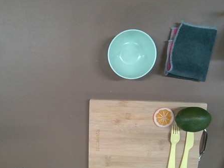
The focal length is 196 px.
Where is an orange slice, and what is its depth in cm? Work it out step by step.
Pixel: (163, 116)
Opposite edges: (163, 107), (163, 127)
Apparent size = 127 - 107 = 20 px
Actual size ≈ 5.7 cm
Depth = focal length * actual size / apparent size = 196 * 5.7 / 20 = 55.9 cm
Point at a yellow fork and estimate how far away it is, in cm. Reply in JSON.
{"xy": [173, 148], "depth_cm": 56.7}
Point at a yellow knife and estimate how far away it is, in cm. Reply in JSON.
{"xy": [186, 155], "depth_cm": 56.9}
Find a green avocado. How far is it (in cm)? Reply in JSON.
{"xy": [193, 118], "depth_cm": 49.0}
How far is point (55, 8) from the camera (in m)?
0.516
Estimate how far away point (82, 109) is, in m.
0.571
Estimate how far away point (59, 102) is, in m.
0.570
